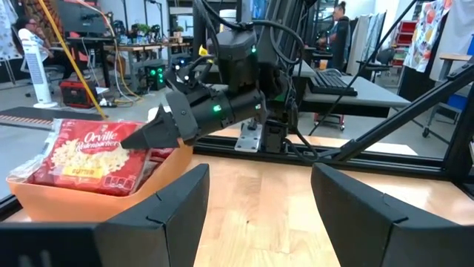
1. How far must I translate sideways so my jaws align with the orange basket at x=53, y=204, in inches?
It comes to 9.9 inches left.
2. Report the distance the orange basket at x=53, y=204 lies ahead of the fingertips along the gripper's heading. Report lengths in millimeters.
I'd say 162 millimeters.
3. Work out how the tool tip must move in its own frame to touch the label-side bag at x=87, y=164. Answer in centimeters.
Using the gripper's own axes, the move from the fingertips to the label-side bag at x=87, y=164 is 21.8 centimeters left, 9.3 centimeters down and 19.6 centimeters forward.
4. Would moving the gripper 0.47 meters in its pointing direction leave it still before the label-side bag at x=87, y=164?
nope
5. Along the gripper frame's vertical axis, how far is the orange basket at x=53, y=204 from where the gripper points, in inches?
The up/down move of the end effector in its own frame that lines it up with the orange basket at x=53, y=204 is 5.2 inches down.
